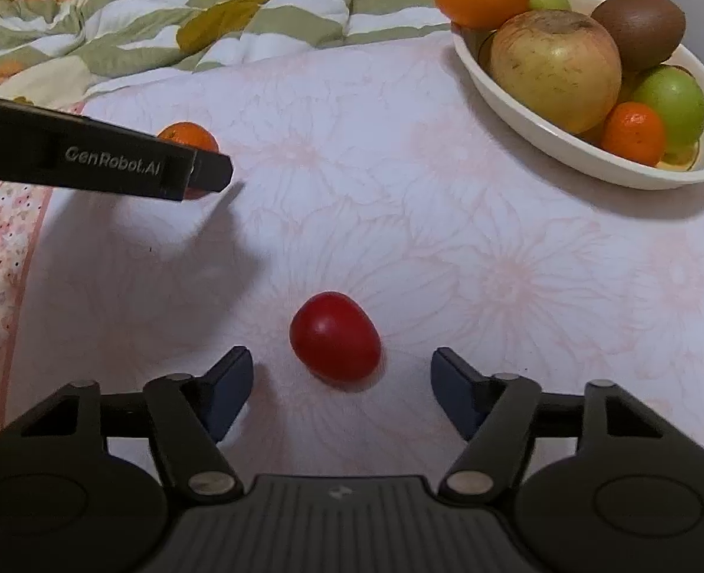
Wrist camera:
**Question:** Camera distance of the pale floral tablecloth at pixel column 451, row 254 in millimetres?
**Answer:** Around 192mm.

**Question:** Kindly provide the distance between the spot at column 352, row 341 and the pale floral tablecloth at pixel column 451, row 254. (in millimetres)
**Answer:** Around 67mm.

**Question:** closer to camera: the spot at column 352, row 341 or the spot at column 520, row 302?
**Answer:** The spot at column 352, row 341.

**Question:** distance the small glossy red tomato-like fruit at pixel column 334, row 337 and the spot at column 352, row 398
(in millimetres)
**Answer:** Around 29mm.

